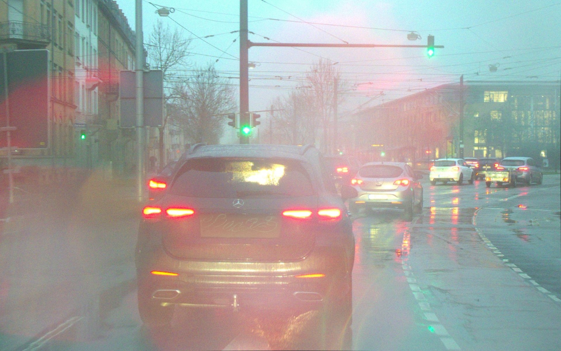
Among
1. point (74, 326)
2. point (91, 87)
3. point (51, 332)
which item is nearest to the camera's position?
point (74, 326)

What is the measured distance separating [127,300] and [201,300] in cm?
56

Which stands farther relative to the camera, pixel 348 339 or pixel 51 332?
pixel 51 332

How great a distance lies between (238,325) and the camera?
24.9 feet

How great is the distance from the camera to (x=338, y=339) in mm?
7604

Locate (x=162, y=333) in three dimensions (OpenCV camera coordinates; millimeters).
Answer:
(-894, 1238, 7734)

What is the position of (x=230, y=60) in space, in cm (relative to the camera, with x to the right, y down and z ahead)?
(-37, -84, 763)

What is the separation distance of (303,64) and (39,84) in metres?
13.7

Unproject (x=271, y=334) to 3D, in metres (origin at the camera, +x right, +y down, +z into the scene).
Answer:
(-0.05, 1.23, 7.63)

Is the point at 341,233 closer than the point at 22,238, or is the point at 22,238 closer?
the point at 341,233

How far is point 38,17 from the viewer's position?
55566 millimetres

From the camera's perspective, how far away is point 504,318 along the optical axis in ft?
31.4

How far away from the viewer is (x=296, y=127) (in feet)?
25.3

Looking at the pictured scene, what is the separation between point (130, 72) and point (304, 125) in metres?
21.1

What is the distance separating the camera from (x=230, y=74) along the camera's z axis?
771cm

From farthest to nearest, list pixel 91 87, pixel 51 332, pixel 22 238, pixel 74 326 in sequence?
1. pixel 91 87
2. pixel 22 238
3. pixel 51 332
4. pixel 74 326

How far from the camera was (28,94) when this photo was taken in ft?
67.0

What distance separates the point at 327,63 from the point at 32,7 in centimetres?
5013

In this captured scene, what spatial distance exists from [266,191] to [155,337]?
140 centimetres

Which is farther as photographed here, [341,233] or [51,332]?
[51,332]

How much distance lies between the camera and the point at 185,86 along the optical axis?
7668 millimetres

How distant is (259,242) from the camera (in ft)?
25.3

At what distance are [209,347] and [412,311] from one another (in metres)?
1.57
